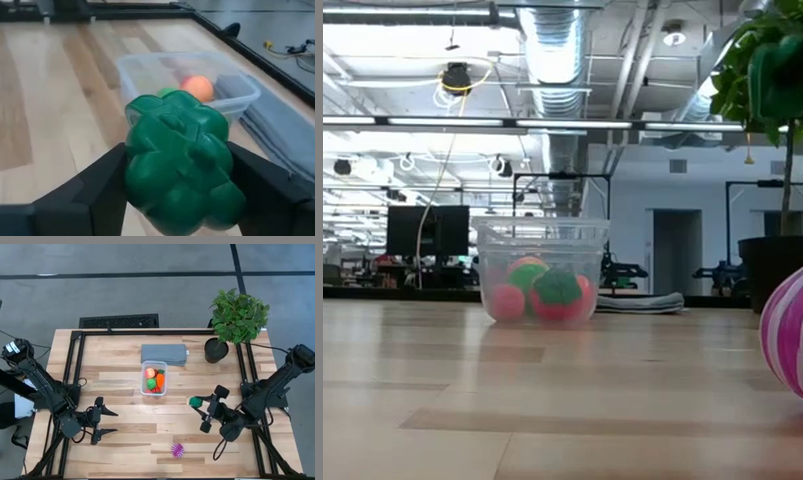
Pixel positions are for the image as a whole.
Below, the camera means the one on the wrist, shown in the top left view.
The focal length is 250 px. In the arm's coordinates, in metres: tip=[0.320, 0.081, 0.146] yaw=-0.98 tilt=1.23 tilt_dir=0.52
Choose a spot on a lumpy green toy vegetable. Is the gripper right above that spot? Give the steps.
Lumpy green toy vegetable: at (183, 160)
Where the gripper would land: (175, 151)
Gap right in the picture ≈ -0.004 m
Gap up in the picture ≈ -0.020 m
Picture right, in the arm's axes = (cos(yaw), sin(yaw)) = (cos(-0.98), sin(-0.98)) = (0.557, -0.830)
Picture up, in the arm's axes = (-sin(yaw), cos(yaw)) = (0.830, 0.557)
Move = gap right × picture right + gap up × picture up = -0.004 × (0.557, -0.830) + (-0.020) × (0.830, 0.557) = (-0.019, -0.008) m
Goal = tip + move = (0.320, 0.081) + (-0.019, -0.008) = (0.301, 0.073) m
Distance to move = √((-0.019)² + (-0.008)²) = 0.021 m
Lined up (within 0.02 m)? 0.021 ≥ 0.02, so no
